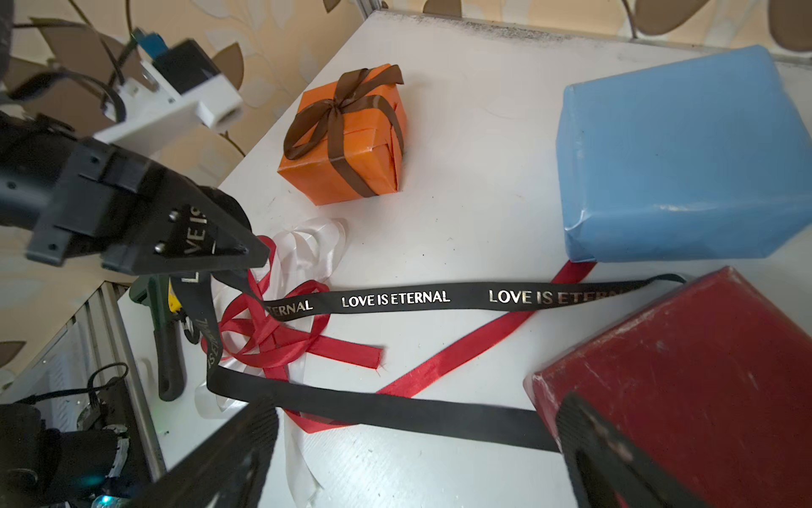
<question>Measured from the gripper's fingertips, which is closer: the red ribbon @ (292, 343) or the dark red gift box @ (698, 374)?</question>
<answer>The dark red gift box.</answer>
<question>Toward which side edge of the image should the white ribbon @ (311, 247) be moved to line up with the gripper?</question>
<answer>Right.</answer>
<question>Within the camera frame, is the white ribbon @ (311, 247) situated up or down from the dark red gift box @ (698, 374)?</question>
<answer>Up.</answer>
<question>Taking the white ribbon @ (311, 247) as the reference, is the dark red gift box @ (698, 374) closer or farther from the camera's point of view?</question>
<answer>Closer.</answer>
